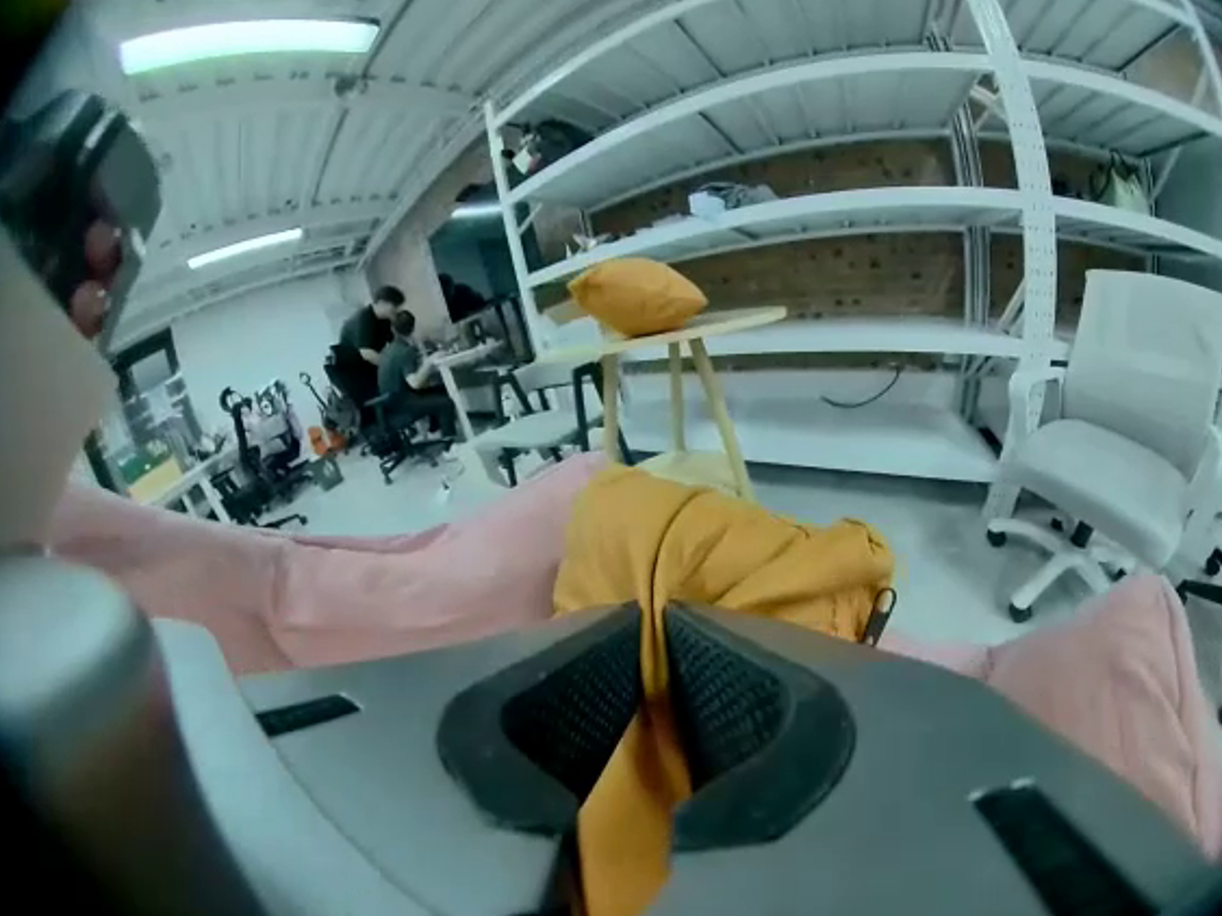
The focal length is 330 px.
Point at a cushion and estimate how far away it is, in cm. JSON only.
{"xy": [637, 298], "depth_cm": 45.1}
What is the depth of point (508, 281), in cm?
176.0
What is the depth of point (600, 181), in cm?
129.7
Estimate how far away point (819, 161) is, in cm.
111.2
